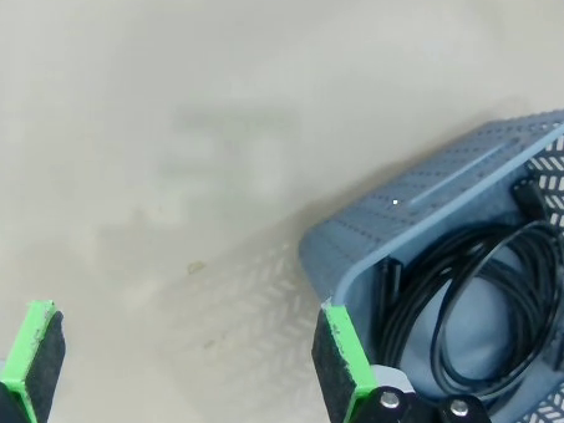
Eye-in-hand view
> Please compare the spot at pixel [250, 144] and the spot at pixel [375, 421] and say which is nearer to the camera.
spot at pixel [375, 421]
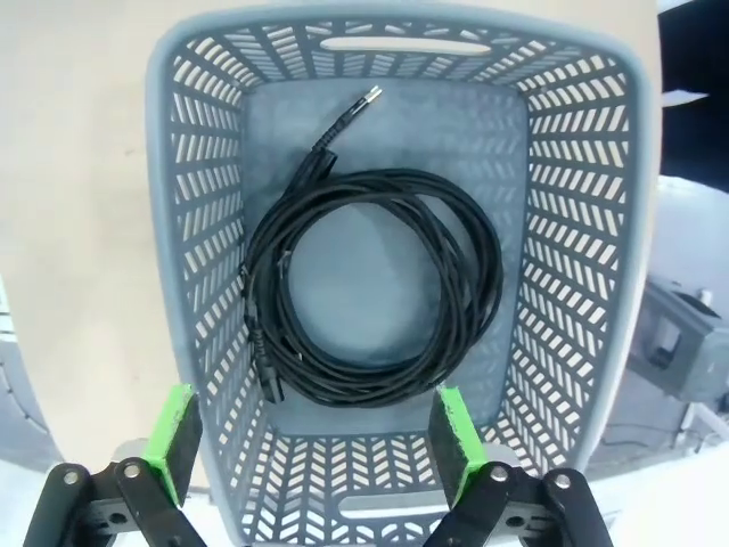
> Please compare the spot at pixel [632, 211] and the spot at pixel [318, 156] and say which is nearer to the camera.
spot at pixel [632, 211]
